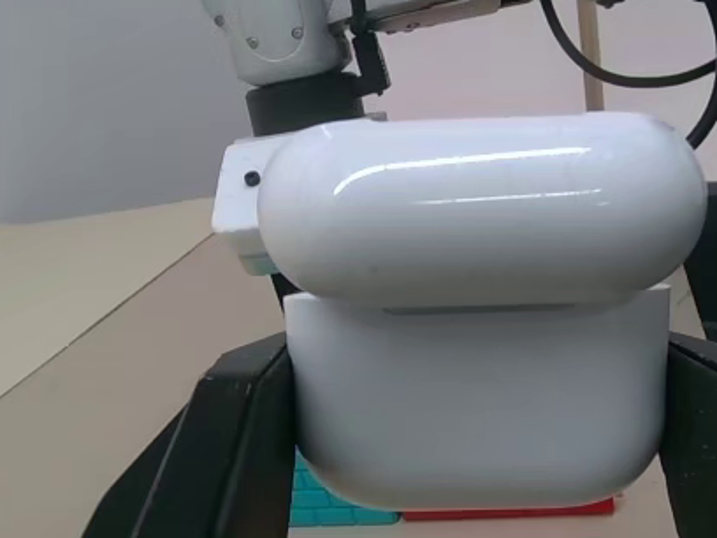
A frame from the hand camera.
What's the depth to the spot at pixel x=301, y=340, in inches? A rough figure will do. Close to 3 inches.
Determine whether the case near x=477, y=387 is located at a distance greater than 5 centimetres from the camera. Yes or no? yes
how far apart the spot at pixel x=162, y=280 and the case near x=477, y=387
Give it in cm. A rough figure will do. It comes to 49 centimetres.
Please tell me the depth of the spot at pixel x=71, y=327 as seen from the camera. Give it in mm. It's about 481 millimetres away.
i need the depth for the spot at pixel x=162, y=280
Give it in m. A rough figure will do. Around 0.54 metres.
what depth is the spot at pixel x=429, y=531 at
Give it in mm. Maybe 225 millimetres.
